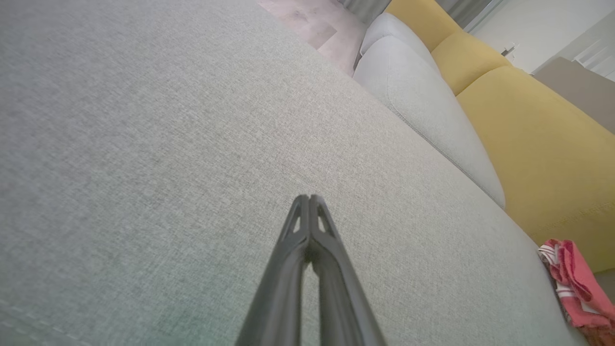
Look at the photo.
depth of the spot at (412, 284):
19.9 cm.
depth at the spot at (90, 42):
15.7 cm.
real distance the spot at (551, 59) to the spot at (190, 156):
216.8 cm.
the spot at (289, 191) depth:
18.0 cm.
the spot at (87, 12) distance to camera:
17.0 cm.
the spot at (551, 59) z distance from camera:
138.2 cm.
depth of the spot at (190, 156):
15.3 cm.
